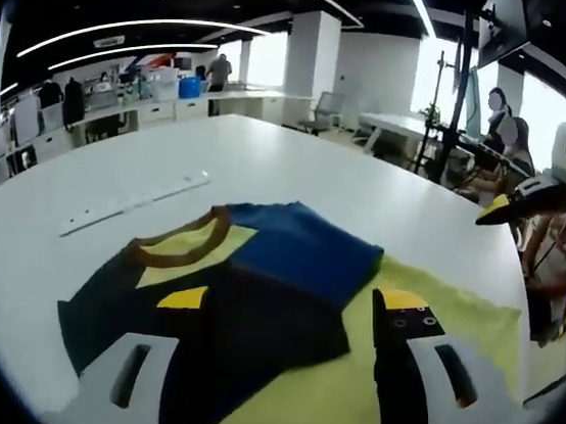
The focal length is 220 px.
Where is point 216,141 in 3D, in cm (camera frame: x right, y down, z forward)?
(-19.4, -20.1, 58.0)

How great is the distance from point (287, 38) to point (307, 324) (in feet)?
18.498

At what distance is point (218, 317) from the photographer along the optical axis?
6.27 inches

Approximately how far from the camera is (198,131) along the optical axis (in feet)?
2.239

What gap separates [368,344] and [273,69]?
18.274ft

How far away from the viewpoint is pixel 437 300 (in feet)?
0.584

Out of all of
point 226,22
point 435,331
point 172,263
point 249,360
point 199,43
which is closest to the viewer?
point 435,331

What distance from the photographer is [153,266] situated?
19.3 cm

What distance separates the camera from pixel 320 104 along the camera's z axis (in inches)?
118.97

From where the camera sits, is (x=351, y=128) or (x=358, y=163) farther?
(x=351, y=128)

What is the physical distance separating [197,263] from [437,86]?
1.827 m

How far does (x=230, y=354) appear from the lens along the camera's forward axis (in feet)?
0.435

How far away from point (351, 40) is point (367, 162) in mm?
4788

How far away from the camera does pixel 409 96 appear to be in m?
3.279

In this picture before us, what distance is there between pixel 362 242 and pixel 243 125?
70.4 centimetres

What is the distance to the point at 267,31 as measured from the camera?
411.6 centimetres

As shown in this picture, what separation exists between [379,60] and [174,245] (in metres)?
4.871

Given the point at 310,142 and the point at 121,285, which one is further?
the point at 310,142

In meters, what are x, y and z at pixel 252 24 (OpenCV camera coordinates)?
(-0.807, -4.628, 3.828)

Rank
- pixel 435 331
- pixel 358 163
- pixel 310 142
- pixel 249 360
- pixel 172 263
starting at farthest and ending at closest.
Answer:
pixel 310 142, pixel 358 163, pixel 172 263, pixel 249 360, pixel 435 331

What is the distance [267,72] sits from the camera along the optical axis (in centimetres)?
455.0

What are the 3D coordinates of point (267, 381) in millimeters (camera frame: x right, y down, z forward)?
(-12, 120, 118)

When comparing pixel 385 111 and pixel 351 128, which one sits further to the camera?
pixel 351 128
